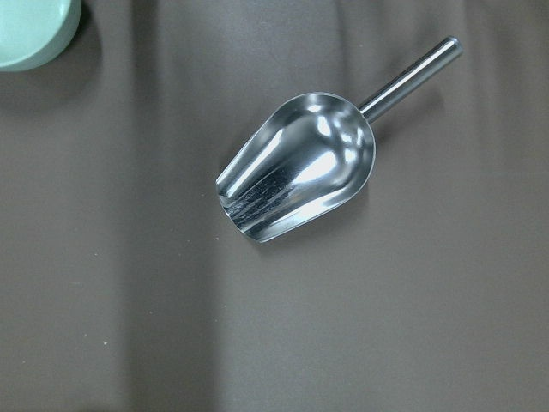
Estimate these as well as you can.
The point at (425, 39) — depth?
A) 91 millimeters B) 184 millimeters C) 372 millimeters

C) 372 millimeters

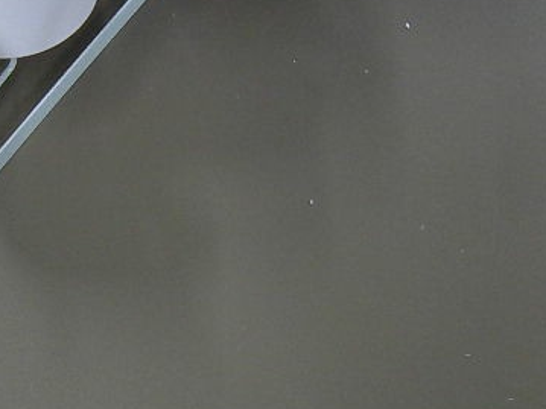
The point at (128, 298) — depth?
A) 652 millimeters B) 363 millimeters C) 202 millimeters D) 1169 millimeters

B) 363 millimeters

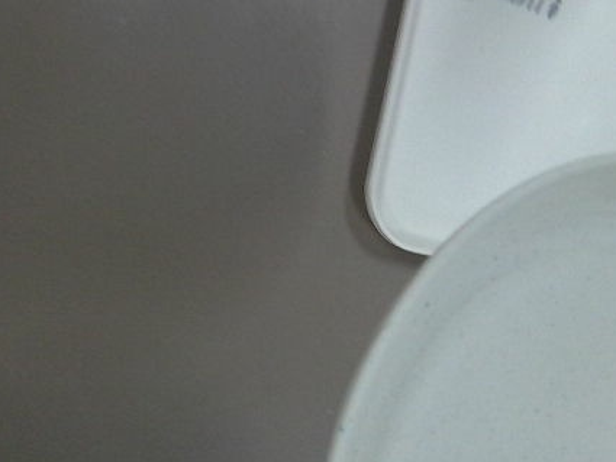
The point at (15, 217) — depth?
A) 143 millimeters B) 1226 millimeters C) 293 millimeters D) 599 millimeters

C) 293 millimeters

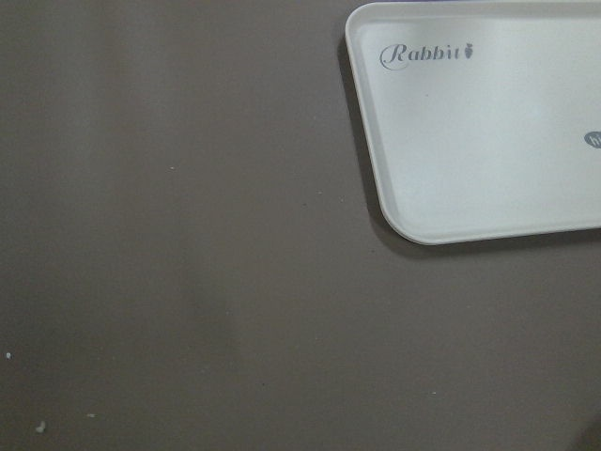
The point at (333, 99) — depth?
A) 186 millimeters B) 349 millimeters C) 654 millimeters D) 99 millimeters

B) 349 millimeters

